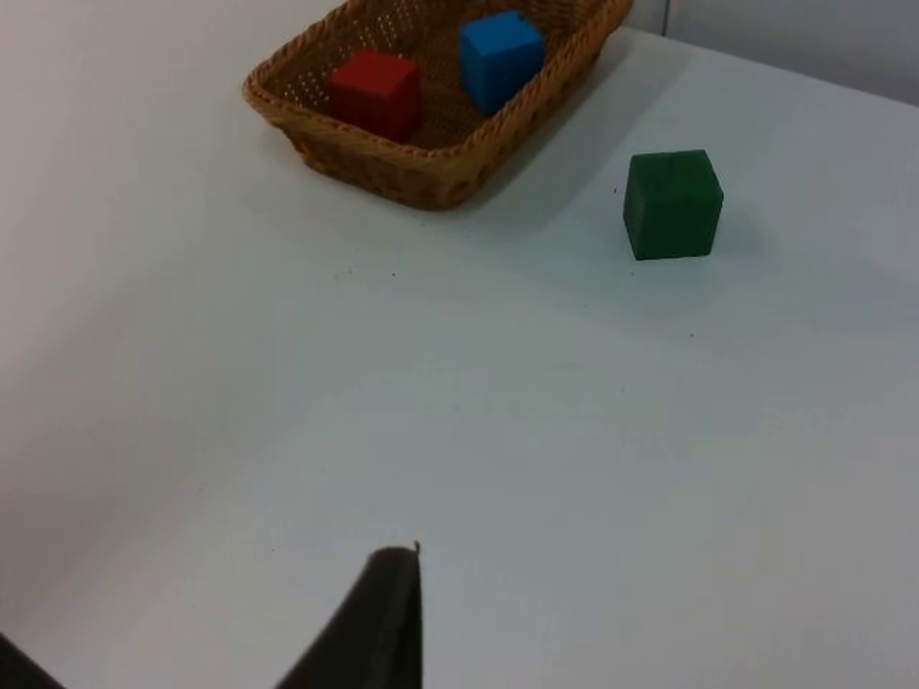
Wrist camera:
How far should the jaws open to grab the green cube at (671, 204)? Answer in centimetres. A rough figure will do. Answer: Looks like 7 centimetres.
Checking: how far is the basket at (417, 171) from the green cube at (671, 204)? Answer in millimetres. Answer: Looks like 165 millimetres.
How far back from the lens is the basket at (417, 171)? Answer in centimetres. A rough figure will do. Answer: Its depth is about 58 centimetres.
